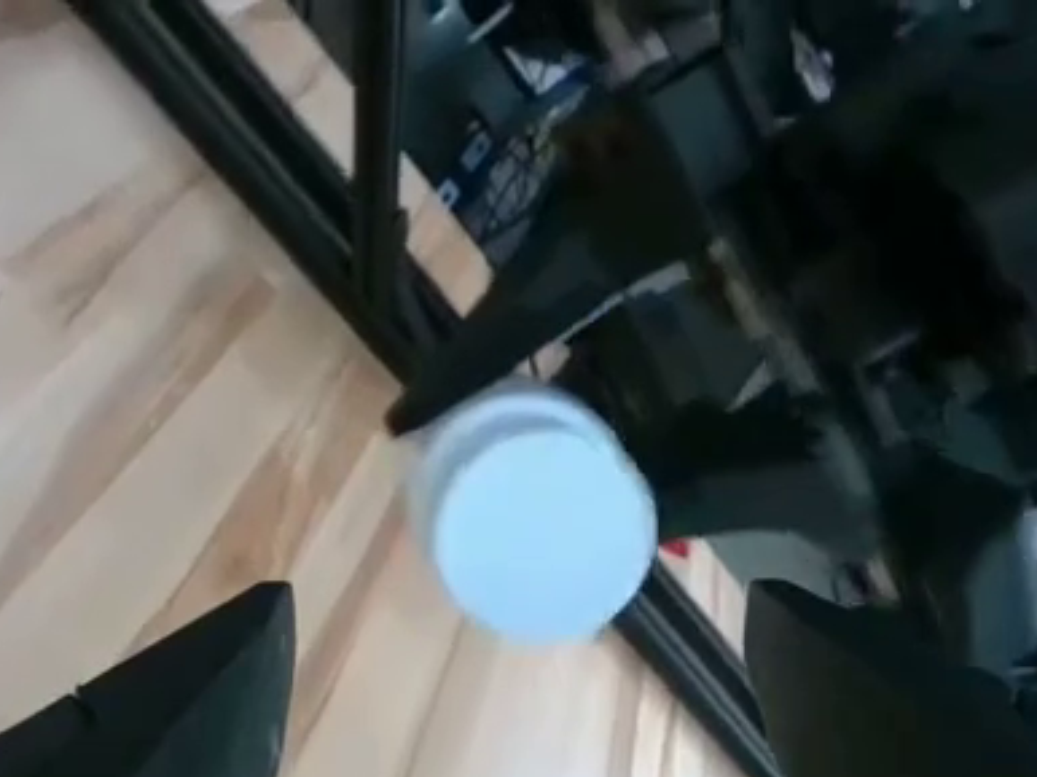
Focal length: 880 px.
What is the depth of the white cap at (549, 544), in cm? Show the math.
True size ≈ 4.4 cm
Edge pixels: (477, 398), (593, 632)
Apparent size = √((593 - 477)² + (632 - 398)²) = 261 px
Distance from the camera = focal length × true size / apparent size = 880 × 4.4 / 261 = 14.8 cm
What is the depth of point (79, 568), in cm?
31.9
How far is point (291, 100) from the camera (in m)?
0.53
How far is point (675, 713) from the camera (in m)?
0.61
